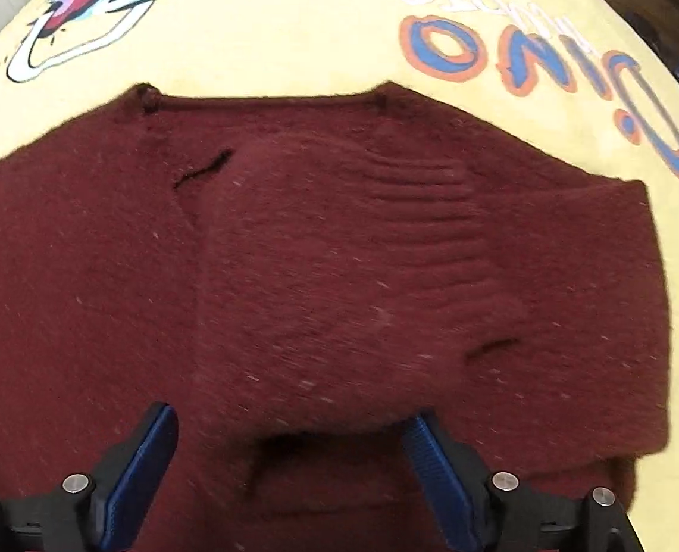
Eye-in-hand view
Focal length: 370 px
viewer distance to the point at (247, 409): 0.116 metres
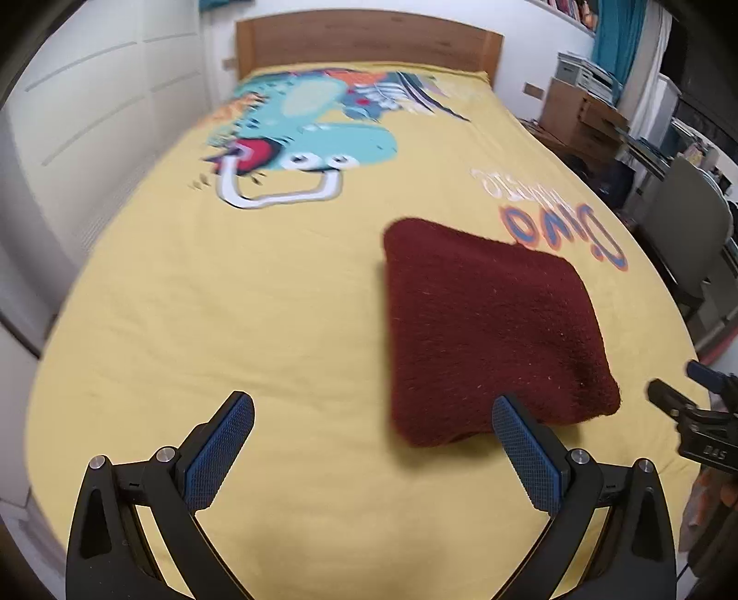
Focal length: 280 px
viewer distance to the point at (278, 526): 0.193 metres
